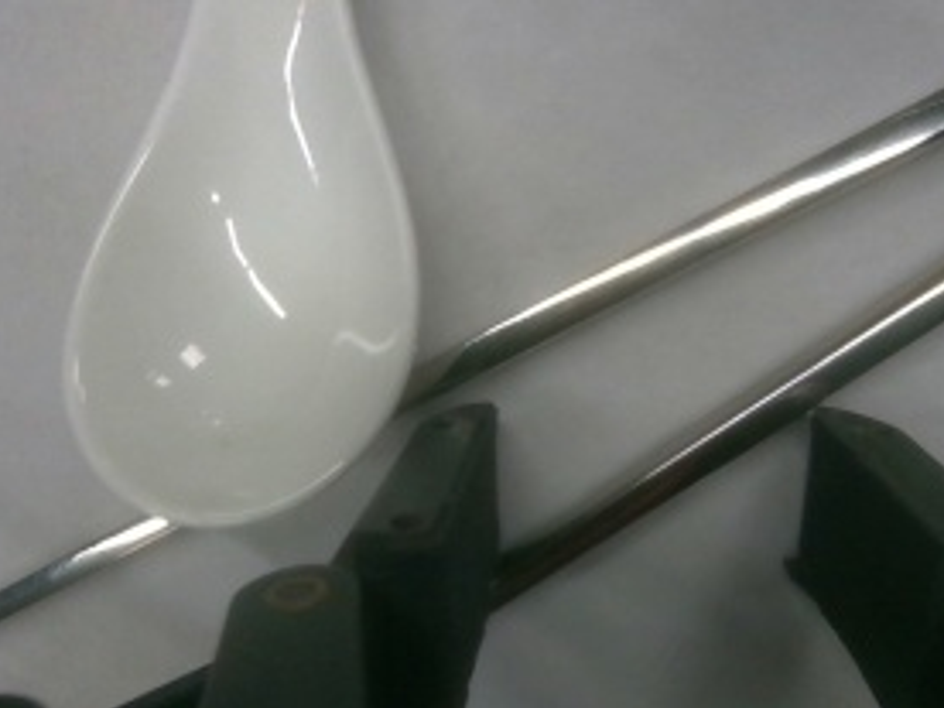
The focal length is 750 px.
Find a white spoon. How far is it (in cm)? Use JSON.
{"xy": [247, 289], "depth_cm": 10.8}
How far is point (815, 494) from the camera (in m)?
0.091
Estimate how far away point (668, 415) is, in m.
0.109
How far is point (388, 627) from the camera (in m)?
0.067
